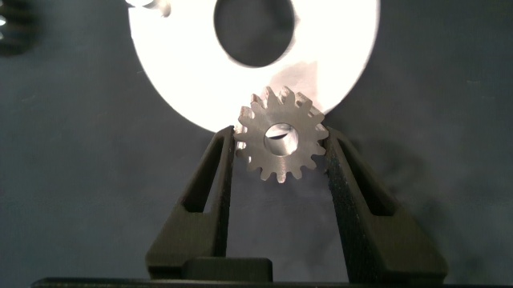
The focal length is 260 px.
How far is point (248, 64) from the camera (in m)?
0.158
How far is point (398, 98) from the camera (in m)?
0.166
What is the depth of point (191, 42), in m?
0.148
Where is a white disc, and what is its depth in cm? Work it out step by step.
Location: (205, 84)
Endpoints: (142, 66), (365, 66)
Size in the image = 365 - 142 = 223 px
Real size ≈ 13.1 cm
Distance = focal length * real size / size in the image = 260 * 13.1 / 223 = 15.3 cm
